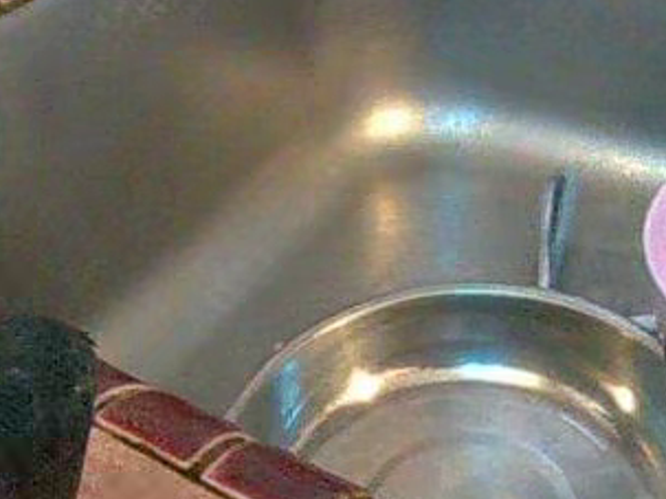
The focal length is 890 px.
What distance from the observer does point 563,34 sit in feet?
1.257

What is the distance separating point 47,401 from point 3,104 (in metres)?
0.220

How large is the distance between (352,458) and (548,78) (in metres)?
0.201

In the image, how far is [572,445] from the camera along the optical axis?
0.270 metres

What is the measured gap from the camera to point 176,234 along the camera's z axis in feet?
1.170

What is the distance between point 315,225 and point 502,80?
10.7 centimetres

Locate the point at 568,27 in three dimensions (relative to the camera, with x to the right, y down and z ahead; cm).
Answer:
(9.9, -9.4, 38.1)

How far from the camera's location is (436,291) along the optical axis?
30.0cm

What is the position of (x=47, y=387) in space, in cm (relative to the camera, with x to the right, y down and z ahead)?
(-2.6, 1.2, 7.9)

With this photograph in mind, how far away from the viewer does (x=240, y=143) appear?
1.244 ft

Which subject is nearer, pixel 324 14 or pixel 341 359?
pixel 341 359

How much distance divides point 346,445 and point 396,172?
15.7cm

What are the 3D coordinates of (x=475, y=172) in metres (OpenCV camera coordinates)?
(0.063, -0.034, 0.400)

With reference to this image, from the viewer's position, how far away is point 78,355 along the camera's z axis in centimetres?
8.7

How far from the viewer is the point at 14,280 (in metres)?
0.289

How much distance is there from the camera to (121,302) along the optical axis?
1.093 ft

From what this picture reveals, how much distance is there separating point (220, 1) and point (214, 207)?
0.083m

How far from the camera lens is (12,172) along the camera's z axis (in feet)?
0.924

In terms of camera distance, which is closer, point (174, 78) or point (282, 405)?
point (282, 405)

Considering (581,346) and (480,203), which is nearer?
(581,346)

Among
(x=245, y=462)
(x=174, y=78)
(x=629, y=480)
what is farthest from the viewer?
(x=174, y=78)

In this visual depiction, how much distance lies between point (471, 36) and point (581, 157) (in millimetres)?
72

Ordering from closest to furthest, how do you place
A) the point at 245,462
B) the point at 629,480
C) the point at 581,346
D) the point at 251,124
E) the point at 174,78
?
the point at 245,462, the point at 629,480, the point at 581,346, the point at 174,78, the point at 251,124
